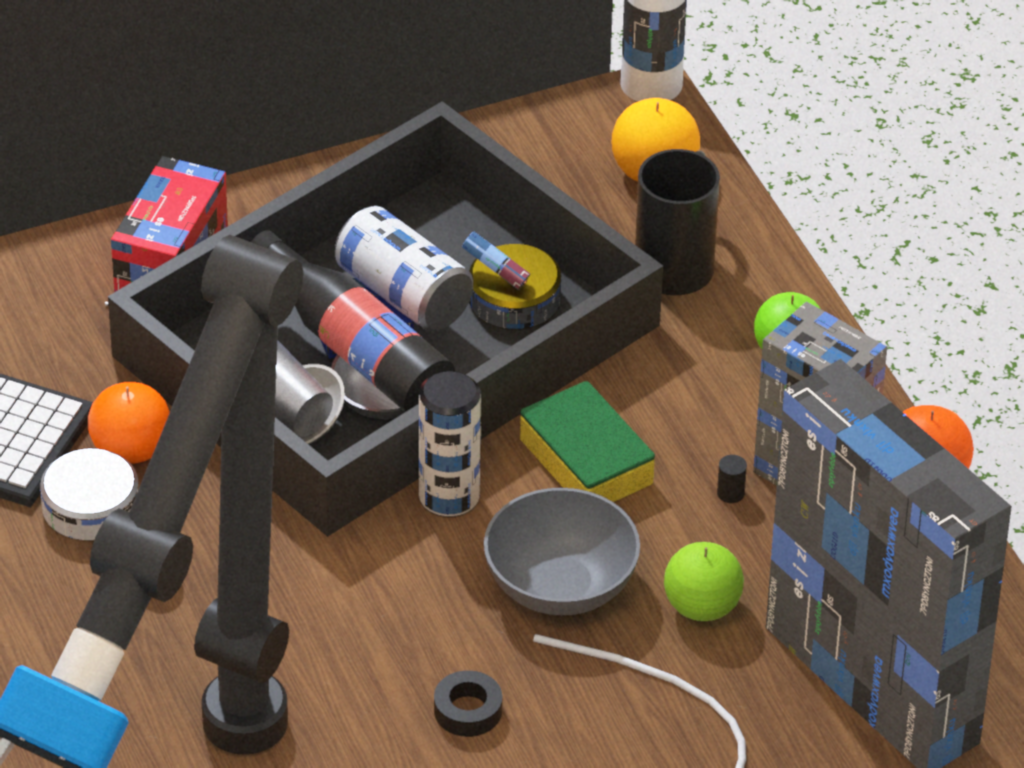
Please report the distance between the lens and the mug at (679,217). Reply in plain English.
About 4.06m.

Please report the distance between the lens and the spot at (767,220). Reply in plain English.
About 4.21m.

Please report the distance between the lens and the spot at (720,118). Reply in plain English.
About 5.46m.

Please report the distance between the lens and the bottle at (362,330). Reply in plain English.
About 3.96m.

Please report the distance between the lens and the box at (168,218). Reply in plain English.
About 4.09m.

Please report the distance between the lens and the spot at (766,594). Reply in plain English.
About 3.87m.

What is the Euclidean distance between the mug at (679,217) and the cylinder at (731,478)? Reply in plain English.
Roughly 0.28m in a straight line.

